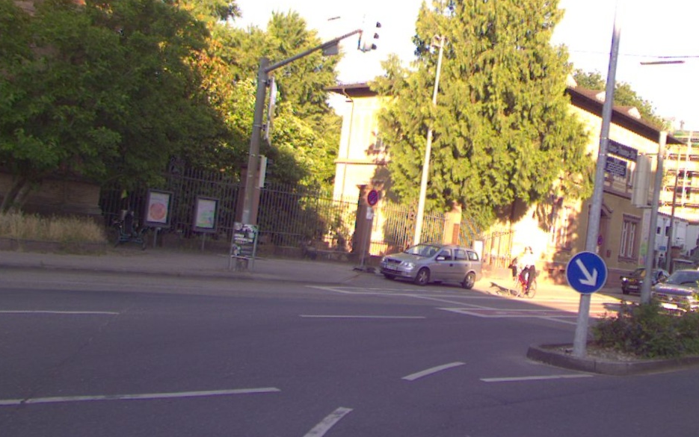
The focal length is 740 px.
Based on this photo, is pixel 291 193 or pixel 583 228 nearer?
pixel 291 193

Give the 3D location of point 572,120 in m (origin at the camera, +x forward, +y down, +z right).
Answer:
(33.41, -4.41, 10.43)

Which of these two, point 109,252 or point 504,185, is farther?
point 504,185

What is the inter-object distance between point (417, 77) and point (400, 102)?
1370 mm

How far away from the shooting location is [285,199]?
29.6 metres

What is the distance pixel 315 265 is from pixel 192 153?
572 centimetres

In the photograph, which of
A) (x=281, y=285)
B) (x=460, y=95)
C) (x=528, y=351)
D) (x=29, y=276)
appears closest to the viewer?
(x=528, y=351)

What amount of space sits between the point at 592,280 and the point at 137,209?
20.6 meters

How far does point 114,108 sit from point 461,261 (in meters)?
13.5

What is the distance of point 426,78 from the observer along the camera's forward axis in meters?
33.8

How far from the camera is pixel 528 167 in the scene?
3201 cm

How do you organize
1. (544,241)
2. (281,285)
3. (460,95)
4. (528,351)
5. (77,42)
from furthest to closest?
(544,241)
(460,95)
(281,285)
(77,42)
(528,351)

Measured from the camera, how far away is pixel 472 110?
31.6 metres

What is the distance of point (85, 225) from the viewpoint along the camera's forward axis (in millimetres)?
22835

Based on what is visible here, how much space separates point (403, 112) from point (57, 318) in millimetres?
25957

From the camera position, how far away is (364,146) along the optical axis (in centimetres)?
4712

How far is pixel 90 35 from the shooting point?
58.0 ft

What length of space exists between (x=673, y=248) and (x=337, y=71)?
103 ft

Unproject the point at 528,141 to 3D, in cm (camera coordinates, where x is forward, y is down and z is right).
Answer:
(3308, -340, 822)

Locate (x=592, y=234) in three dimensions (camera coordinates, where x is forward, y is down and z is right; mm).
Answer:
(44223, 933, 15098)

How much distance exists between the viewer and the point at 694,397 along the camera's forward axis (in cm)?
856

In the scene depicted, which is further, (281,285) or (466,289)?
(466,289)

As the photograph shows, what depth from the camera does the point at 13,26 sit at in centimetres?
1788
